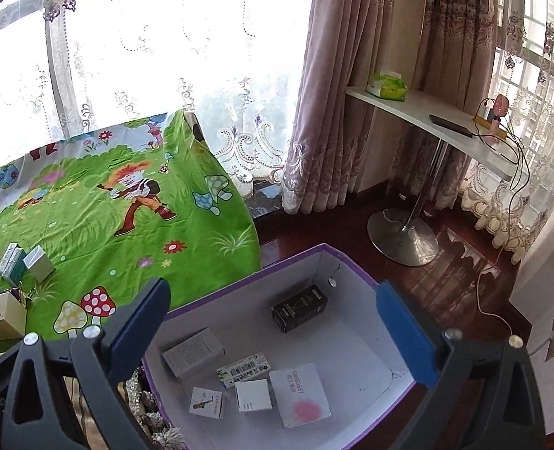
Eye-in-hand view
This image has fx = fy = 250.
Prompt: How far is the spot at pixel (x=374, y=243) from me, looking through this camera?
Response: 121 cm

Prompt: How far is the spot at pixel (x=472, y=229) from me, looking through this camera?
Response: 124 cm

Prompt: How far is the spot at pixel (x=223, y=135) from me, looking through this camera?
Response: 93 cm

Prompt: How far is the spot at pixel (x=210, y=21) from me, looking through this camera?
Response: 60 cm

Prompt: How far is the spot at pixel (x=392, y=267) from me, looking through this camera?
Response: 113 cm

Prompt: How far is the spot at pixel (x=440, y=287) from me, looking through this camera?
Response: 108 cm

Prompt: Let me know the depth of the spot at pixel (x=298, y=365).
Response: 34 cm

